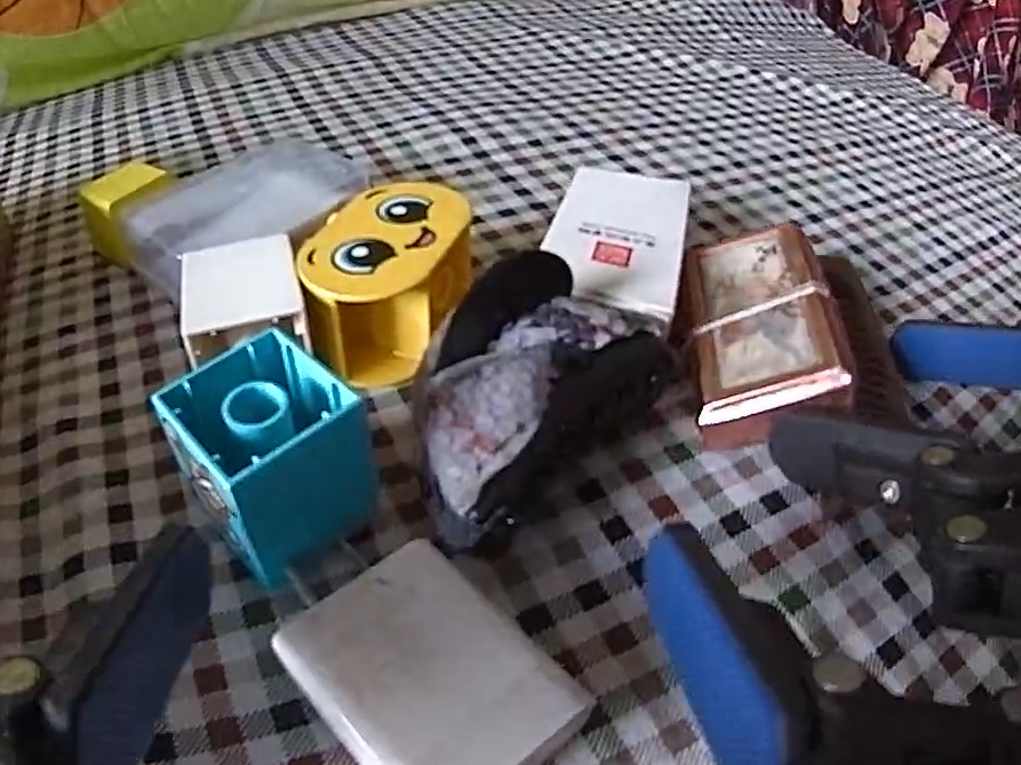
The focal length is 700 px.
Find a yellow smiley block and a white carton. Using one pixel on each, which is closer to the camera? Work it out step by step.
Yellow smiley block: at (387, 268), depth: about 18.1 cm
White carton: at (621, 226), depth: about 20.4 cm
Comparison: 18.1 < 20.4
Closer: yellow smiley block
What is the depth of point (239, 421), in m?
0.135
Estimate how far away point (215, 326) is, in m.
0.166
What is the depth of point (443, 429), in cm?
14.2
